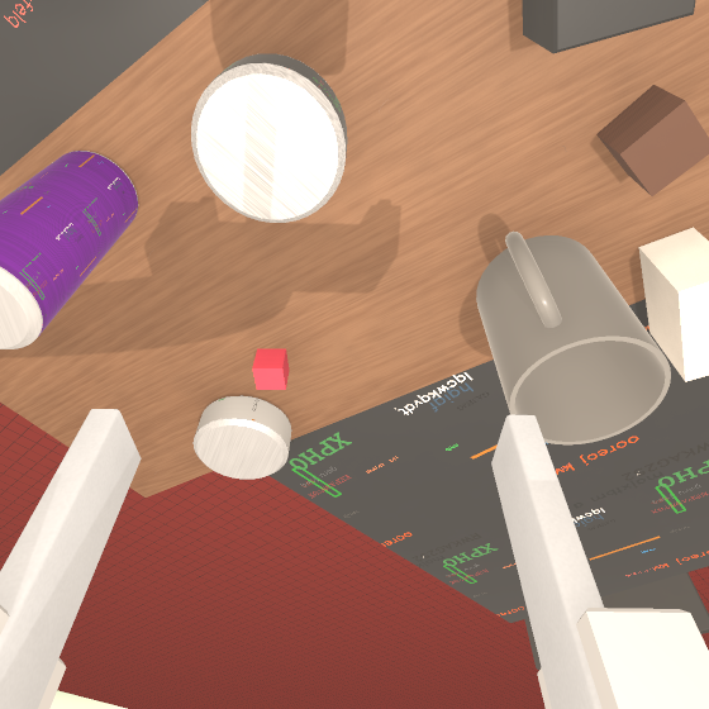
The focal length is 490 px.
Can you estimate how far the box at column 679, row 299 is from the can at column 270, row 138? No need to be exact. 259 mm.
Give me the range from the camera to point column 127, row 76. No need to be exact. 275 mm.
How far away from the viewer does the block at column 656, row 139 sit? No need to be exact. 259 mm.
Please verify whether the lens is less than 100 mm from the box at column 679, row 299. No.
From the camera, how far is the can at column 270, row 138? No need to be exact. 262 mm.
